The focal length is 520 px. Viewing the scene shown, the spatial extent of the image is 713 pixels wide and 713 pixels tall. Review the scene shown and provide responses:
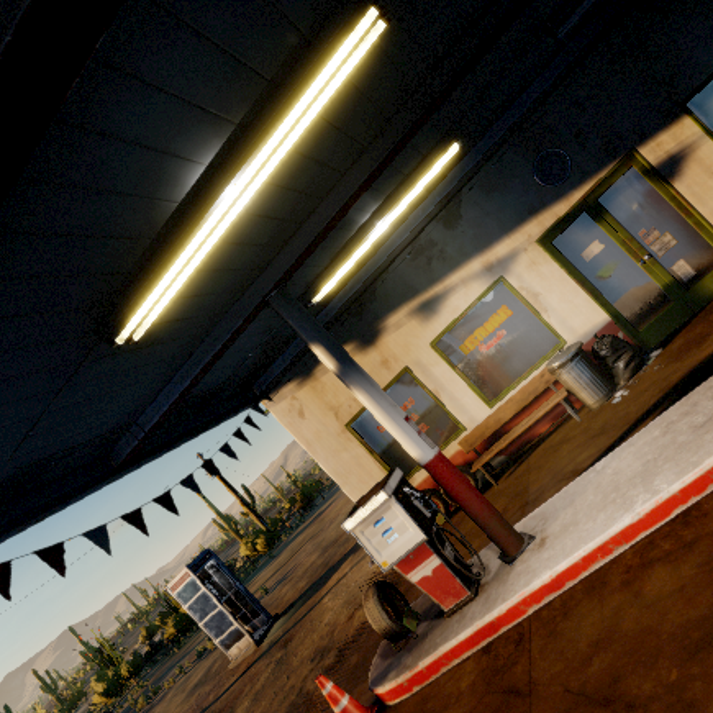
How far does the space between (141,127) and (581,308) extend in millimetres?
7350

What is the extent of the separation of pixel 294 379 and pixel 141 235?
675 cm

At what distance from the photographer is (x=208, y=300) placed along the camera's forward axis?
17.4 ft

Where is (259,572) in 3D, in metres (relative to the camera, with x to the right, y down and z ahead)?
(-5.34, 12.13, 29.75)

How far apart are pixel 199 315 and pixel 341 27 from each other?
10.3 feet

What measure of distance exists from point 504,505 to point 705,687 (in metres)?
4.91

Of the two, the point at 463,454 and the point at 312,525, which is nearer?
the point at 463,454

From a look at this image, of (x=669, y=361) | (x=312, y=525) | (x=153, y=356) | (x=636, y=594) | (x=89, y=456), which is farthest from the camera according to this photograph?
(x=312, y=525)

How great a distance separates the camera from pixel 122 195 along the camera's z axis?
3.11 meters

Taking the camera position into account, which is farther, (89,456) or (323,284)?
(323,284)

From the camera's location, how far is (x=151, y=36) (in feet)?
7.89

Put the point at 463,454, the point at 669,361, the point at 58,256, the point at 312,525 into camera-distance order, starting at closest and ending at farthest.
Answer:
the point at 58,256, the point at 669,361, the point at 463,454, the point at 312,525

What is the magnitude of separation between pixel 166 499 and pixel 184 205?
14.5 ft

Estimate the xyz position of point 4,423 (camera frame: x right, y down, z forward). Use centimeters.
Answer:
(-271, 52, 424)

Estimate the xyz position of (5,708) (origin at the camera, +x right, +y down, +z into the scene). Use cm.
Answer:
(-3704, 3741, 5797)

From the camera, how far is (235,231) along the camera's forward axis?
452cm

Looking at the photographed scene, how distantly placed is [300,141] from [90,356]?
238 cm

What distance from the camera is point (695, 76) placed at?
733cm

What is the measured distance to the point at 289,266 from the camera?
5606mm

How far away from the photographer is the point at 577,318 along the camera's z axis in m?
8.40

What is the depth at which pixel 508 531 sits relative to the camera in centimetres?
557

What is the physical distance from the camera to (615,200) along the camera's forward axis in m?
8.01
